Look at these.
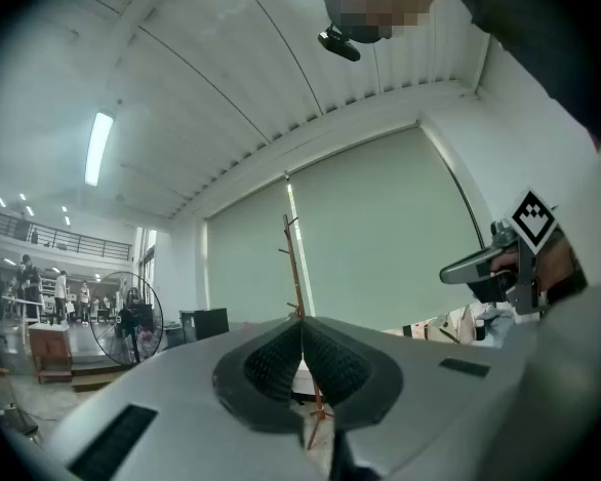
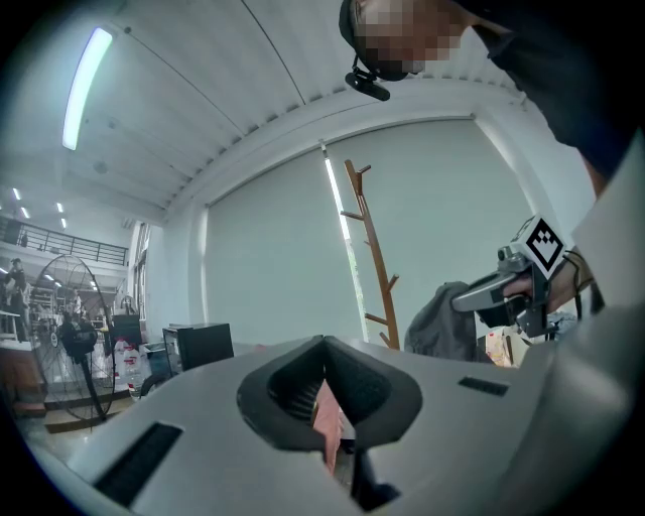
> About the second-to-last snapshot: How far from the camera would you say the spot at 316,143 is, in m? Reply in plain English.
I'd estimate 1.67 meters.
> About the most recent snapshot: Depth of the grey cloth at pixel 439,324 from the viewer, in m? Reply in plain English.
Depth: 0.20 meters.
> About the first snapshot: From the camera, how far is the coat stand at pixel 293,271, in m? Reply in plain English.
Its depth is about 1.11 meters.
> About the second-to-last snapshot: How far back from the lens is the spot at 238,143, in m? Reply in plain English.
The camera is 1.73 meters from the spot at 238,143.
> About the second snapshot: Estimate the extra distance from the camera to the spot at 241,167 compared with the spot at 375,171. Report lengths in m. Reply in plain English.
Around 0.37 meters deeper.
